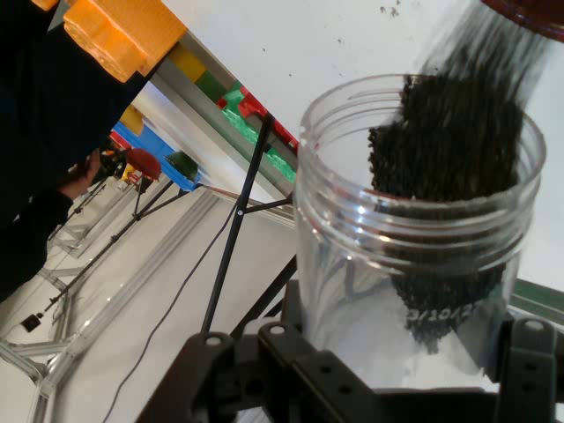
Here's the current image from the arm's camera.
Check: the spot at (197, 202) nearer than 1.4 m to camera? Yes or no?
no

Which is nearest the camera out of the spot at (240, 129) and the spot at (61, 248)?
the spot at (240, 129)

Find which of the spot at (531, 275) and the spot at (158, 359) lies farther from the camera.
the spot at (158, 359)

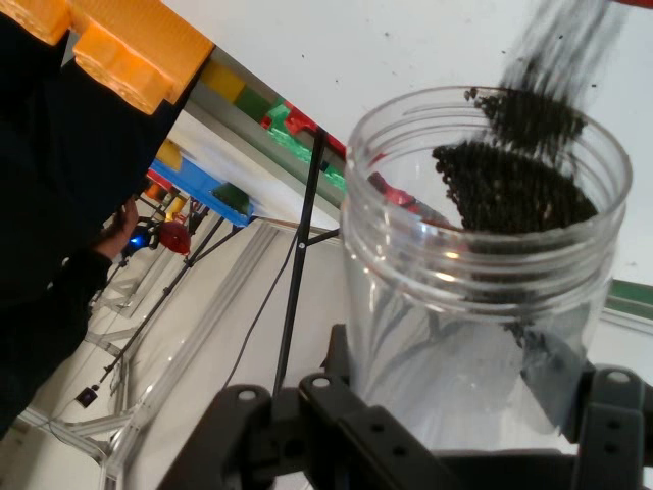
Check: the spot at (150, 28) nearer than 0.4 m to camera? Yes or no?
no

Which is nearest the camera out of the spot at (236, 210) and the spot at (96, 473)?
the spot at (236, 210)

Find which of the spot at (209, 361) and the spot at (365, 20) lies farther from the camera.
the spot at (209, 361)

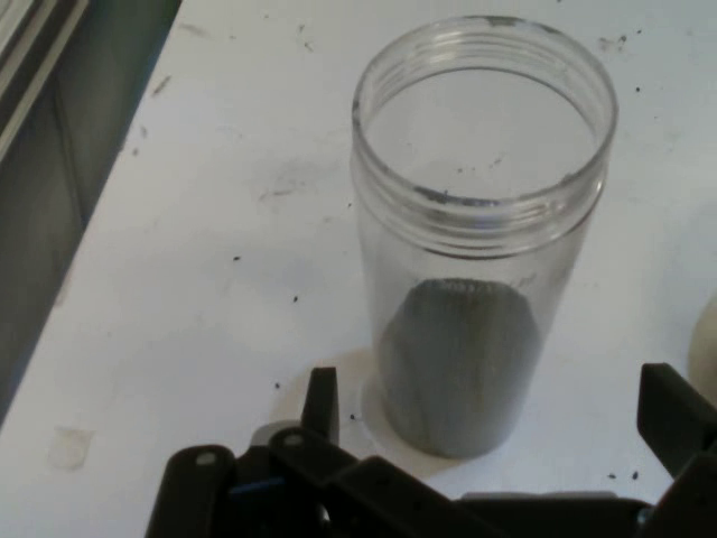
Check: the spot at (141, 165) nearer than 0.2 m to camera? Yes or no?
no

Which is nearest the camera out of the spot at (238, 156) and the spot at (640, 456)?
the spot at (640, 456)

